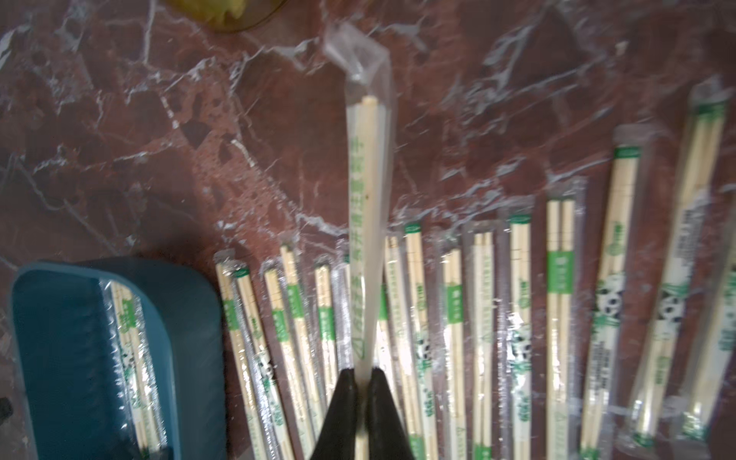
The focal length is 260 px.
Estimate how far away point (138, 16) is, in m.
0.218
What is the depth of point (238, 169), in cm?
21.7
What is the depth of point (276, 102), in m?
0.201
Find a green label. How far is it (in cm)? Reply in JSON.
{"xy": [453, 289], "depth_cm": 18.5}
